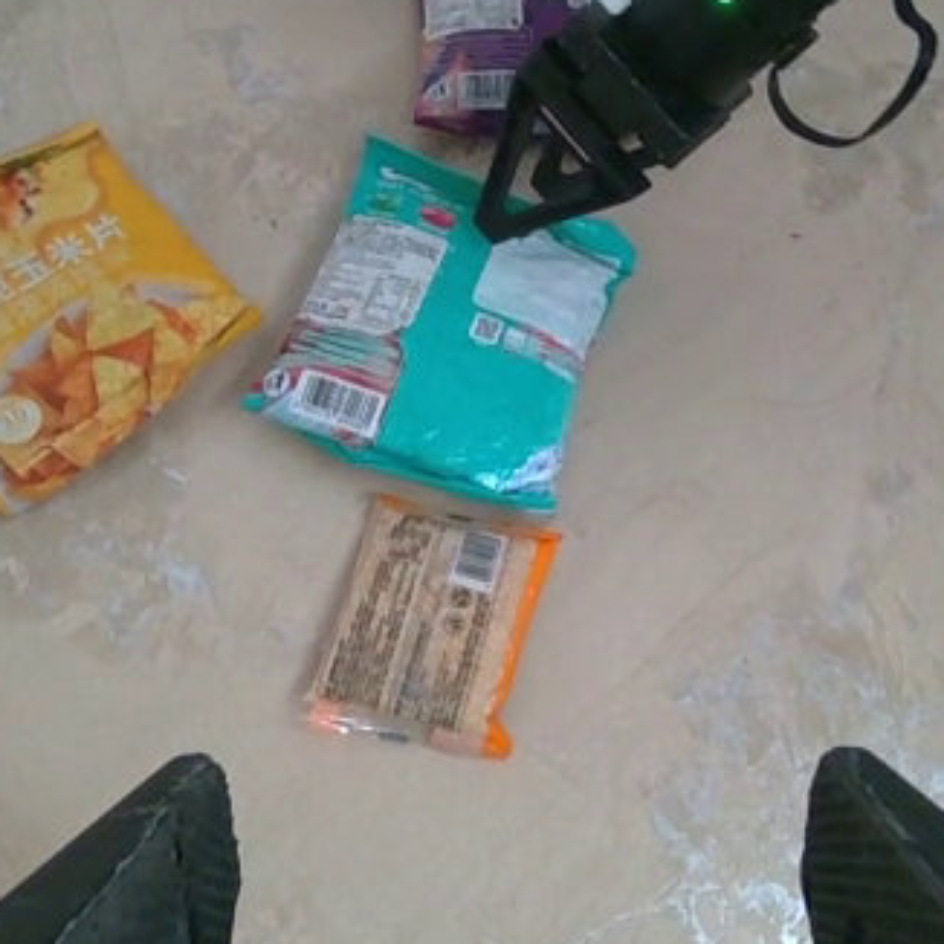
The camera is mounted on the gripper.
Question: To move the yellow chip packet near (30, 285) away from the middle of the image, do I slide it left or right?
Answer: Left

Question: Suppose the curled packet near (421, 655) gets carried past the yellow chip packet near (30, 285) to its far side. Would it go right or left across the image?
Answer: Left

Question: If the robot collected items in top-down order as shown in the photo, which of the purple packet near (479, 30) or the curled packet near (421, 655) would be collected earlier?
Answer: The purple packet

